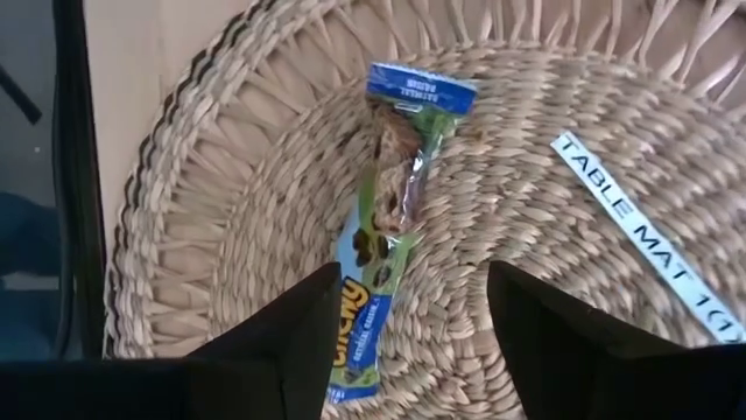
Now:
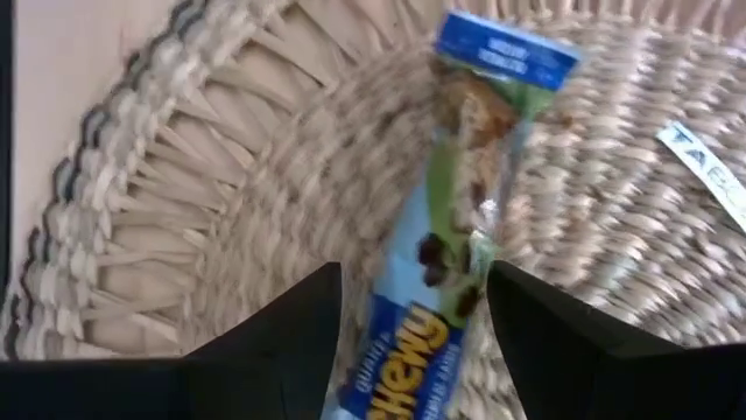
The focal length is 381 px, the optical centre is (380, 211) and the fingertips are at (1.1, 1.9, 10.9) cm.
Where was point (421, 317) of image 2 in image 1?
[351, 286]
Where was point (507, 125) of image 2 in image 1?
[416, 148]
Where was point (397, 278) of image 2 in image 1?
[341, 260]
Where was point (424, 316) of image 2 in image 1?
[353, 286]
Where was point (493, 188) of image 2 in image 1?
[402, 197]
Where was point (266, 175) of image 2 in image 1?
[261, 183]
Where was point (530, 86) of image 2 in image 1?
[438, 115]
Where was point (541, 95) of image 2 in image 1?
[448, 120]
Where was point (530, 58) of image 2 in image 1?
[440, 92]
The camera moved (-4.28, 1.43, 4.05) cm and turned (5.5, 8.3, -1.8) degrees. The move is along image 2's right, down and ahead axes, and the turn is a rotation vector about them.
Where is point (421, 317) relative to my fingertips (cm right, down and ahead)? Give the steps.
Match in image 1: (351, 286)
Lens distortion: small
With the camera's turn undone = (351, 286) rotated by (-5.5, -8.3, 1.8) degrees = (290, 325)
Shift in x = 290 − 421 = -131 px
Pixels from centre = 290 − 380 = -90 px
Depth = (focal length × move right − pixels from centre × move ahead) ÷ shift = (381 × (-4.28) − (-90) × 4.05) ÷ (-131) = (-1630.68 − (-364.5)) ÷ (-131) = -1266.18 ÷ (-131) = 9.7 cm
Right of the camera = (x − centre x) × depth ÷ focal length = (421 − 380) × 9.7 ÷ 381 = 1.0 cm
Down from the camera = (y − centre y) × depth ÷ focal length = (317 − 211) × 9.7 ÷ 381 = 2.7 cm
From the fingertips = (right, down, depth) − fingertips = (1.0, 2.7, 9.7) − (1.1, 1.9, 10.9) = (-0.1, 0.8, -1.2) cm
Between the fingers? yes
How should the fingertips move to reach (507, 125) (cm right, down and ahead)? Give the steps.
Match in image 1: (416, 148)
Lens distortion: small
With the camera's turn undone = (416, 148) rotated by (-5.5, -8.3, 1.8) degrees = (362, 186)
Shift in x = 362 − 507 = -145 px
Pixels from centre = 362 − 380 = -18 px
Depth = (focal length × move right − pixels from centre × move ahead) ÷ shift = (381 × (-4.28) − (-18) × 4.05) ÷ (-145) = (-1630.68 − (-72.9)) ÷ (-145) = -1557.78 ÷ (-145) = 10.7 cm
Right of the camera = (x − centre x) × depth ÷ focal length = (507 − 380) × 10.7 ÷ 381 = 3.6 cm
Down from the camera = (y − centre y) × depth ÷ focal length = (125 − 211) × 10.7 ÷ 381 = -2.4 cm
From the fingertips = (right, down, depth) − fingertips = (3.6, -2.4, 10.7) − (1.1, 1.9, 10.9) = (2.5, -4.3, -0.2) cm
Between the fingers? no
